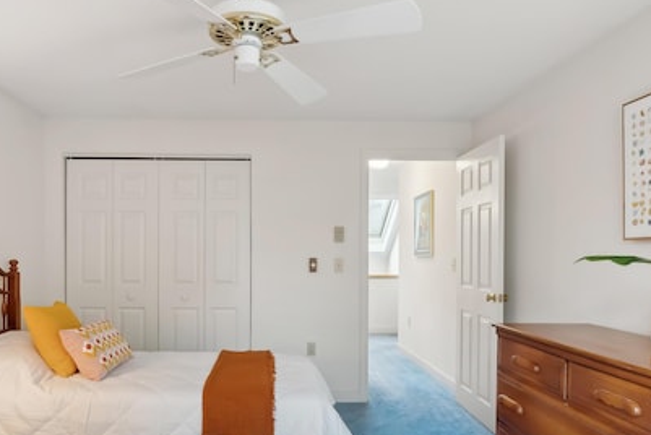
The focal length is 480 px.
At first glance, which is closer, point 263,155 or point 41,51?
point 41,51

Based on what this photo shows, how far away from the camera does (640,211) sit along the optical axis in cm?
238

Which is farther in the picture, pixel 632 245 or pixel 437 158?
pixel 437 158

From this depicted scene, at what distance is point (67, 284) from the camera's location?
3.82 metres

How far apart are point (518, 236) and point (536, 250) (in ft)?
0.79

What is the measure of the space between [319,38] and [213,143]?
2.35 meters

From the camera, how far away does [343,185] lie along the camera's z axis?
4.16 metres

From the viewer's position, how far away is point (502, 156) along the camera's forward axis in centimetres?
333

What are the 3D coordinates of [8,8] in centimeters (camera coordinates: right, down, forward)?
(-145, -95, 213)

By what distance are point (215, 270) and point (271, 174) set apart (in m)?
0.95

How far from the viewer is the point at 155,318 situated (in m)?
3.89

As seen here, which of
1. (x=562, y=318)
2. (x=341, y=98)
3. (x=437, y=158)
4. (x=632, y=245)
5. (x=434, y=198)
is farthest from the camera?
(x=434, y=198)

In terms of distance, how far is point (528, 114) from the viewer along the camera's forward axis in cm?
341

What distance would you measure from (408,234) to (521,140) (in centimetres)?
277

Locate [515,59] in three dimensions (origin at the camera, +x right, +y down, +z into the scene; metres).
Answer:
(1.06, -0.89, 2.96)

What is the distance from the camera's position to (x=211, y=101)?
139 inches

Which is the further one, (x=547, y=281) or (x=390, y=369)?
(x=390, y=369)

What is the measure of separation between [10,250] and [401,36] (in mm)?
2984

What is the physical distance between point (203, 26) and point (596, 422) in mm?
2399

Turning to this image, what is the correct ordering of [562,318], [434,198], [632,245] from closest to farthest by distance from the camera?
[632,245], [562,318], [434,198]

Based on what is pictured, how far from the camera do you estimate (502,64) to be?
303 cm

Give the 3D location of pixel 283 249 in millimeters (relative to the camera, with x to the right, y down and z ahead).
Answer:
(-375, 278, 4061)

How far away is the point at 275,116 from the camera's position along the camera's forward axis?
13.0ft
